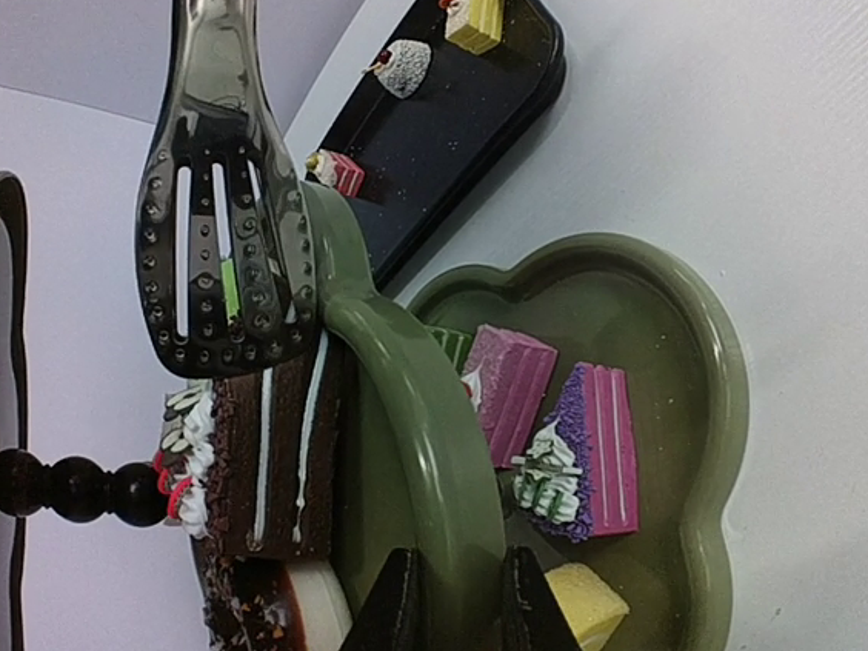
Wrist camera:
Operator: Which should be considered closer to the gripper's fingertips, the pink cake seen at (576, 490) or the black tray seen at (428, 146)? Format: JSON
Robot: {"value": "pink cake"}
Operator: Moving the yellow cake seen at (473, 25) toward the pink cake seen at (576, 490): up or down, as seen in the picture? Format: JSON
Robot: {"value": "down"}
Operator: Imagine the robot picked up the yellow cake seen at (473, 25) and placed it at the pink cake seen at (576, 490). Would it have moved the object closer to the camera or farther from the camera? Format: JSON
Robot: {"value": "closer"}
